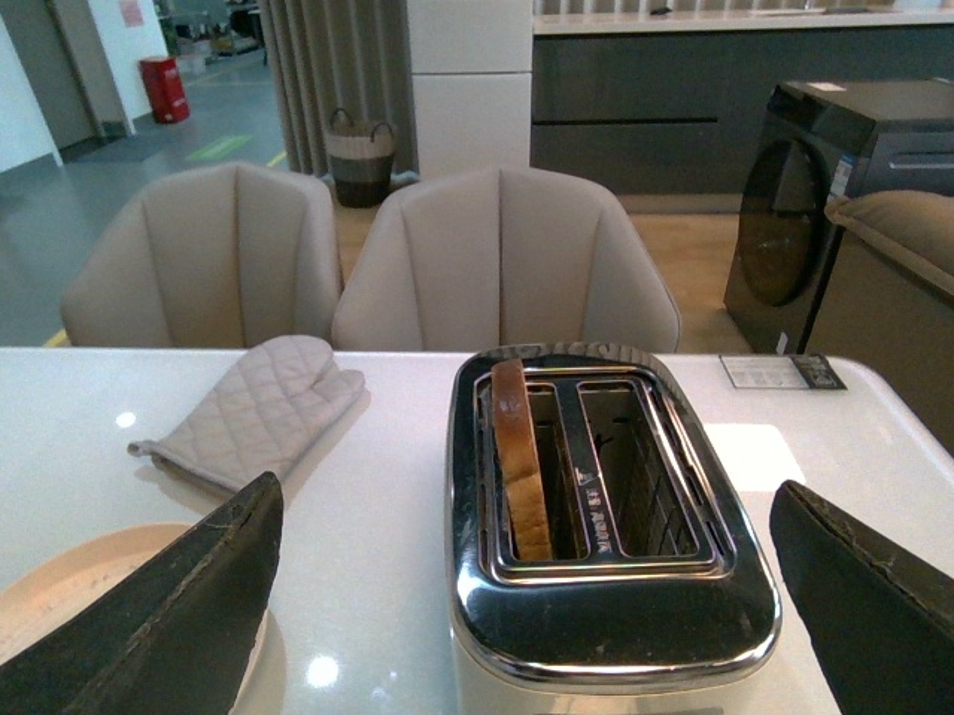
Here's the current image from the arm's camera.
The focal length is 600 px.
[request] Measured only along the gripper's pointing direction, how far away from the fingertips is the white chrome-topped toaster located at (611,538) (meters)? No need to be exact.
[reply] 0.13 m from the fingertips.
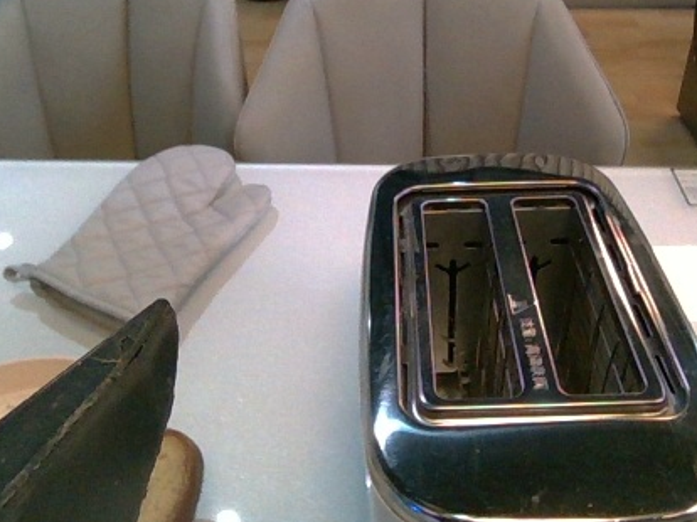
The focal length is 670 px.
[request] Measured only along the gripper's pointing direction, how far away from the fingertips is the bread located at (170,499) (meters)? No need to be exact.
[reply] 0.16 m from the fingertips.
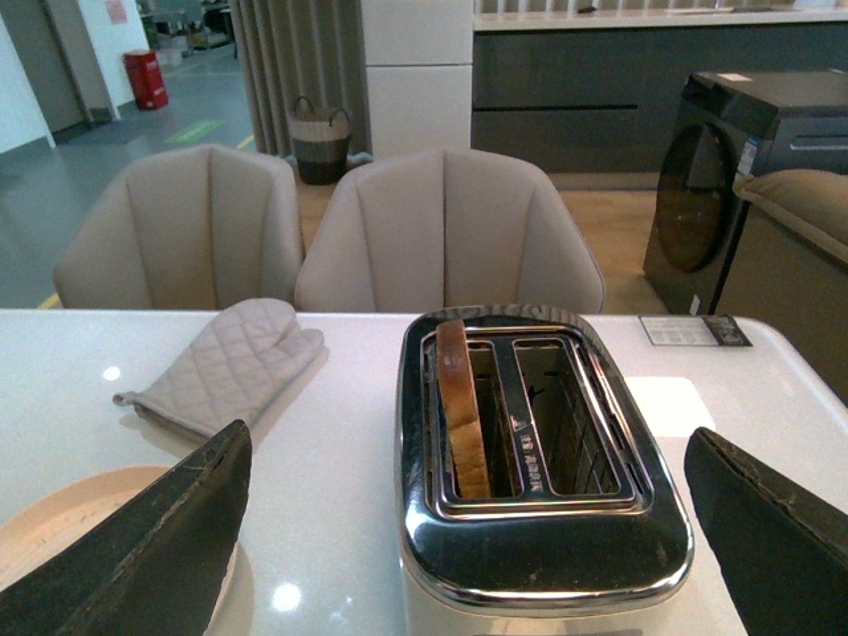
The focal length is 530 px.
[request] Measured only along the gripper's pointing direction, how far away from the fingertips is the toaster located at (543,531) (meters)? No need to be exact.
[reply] 0.10 m from the fingertips.
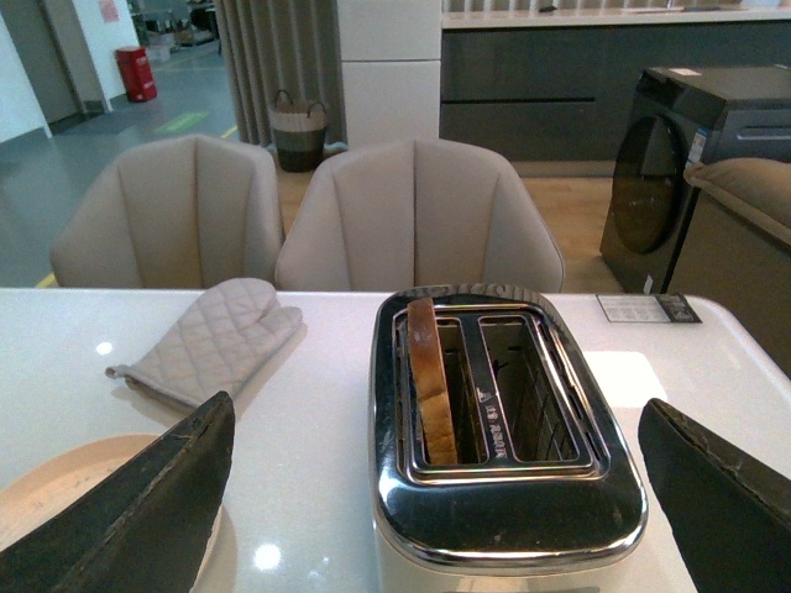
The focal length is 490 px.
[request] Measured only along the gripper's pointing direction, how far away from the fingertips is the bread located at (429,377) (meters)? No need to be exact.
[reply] 0.16 m from the fingertips.
